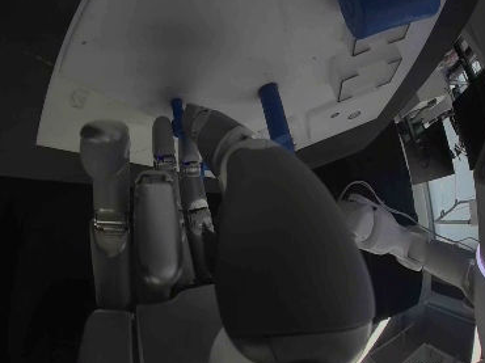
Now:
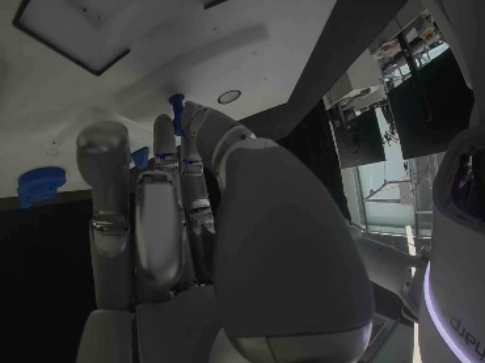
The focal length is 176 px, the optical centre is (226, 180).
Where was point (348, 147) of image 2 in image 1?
[418, 162]
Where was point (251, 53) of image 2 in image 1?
[372, 95]
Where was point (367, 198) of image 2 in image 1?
[438, 219]
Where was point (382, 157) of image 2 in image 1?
[450, 172]
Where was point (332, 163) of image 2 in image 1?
[403, 178]
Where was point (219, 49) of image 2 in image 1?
[362, 94]
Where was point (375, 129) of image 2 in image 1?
[444, 141]
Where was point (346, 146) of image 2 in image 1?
[416, 160]
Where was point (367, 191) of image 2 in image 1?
[438, 212]
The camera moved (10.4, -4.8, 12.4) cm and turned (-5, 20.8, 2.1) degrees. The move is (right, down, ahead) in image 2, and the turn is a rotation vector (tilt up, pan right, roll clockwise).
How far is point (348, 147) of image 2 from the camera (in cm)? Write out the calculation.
Match in image 1: (418, 162)
Lens distortion: too large to triangulate
Depth ≈ 131.6 cm
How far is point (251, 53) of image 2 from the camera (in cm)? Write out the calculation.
Match in image 1: (372, 95)
Lens distortion: too large to triangulate
Depth ≈ 10.6 cm
